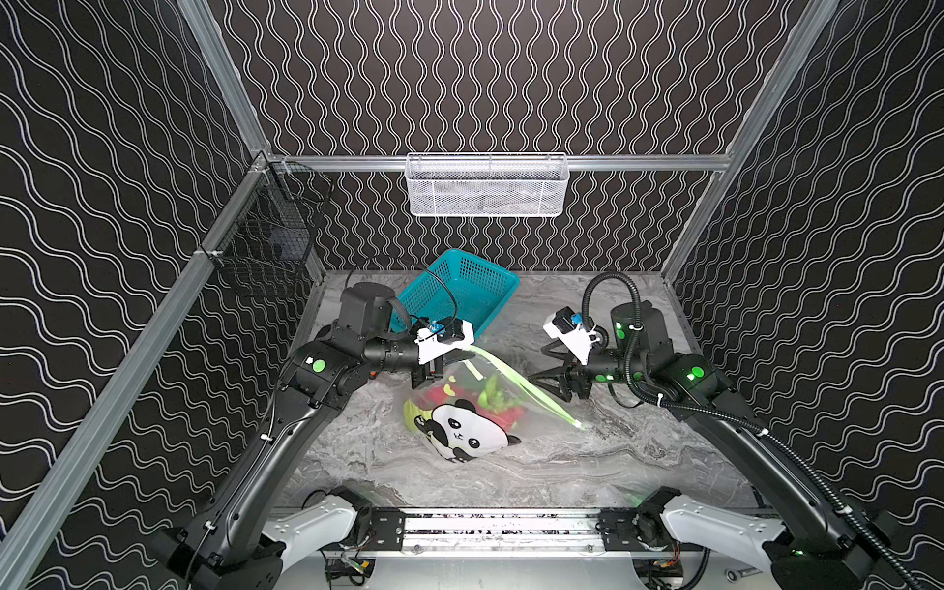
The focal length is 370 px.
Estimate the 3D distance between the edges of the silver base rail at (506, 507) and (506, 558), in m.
0.092
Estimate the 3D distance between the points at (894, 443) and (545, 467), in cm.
58.4
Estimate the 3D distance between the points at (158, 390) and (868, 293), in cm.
121.3
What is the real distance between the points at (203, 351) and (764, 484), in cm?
95.6
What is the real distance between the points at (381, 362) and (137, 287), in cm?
43.6
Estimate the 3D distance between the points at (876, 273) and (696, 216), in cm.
55.6
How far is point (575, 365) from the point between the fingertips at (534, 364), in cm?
10.1
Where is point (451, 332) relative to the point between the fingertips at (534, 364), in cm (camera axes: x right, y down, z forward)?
-14.1, -7.0, -19.3
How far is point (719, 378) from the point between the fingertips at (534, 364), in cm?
28.6
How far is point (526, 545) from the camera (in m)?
0.752
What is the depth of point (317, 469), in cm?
84.5
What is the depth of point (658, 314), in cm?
51.1
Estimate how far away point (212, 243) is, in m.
0.733
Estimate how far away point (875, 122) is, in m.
0.605
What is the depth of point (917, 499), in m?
0.540
